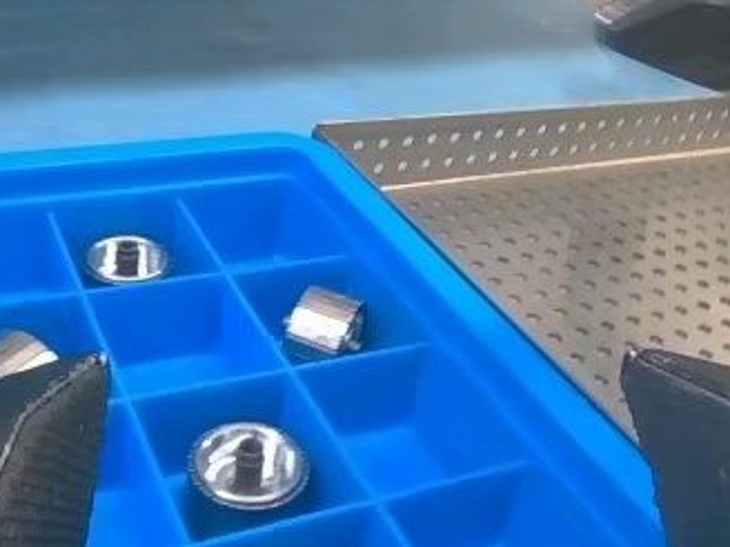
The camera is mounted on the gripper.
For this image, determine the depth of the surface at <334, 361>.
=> 27.5 centimeters
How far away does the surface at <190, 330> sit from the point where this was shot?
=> 30.2 centimeters
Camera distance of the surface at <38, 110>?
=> 48.3 centimeters
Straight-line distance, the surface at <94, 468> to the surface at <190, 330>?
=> 21.0 centimeters
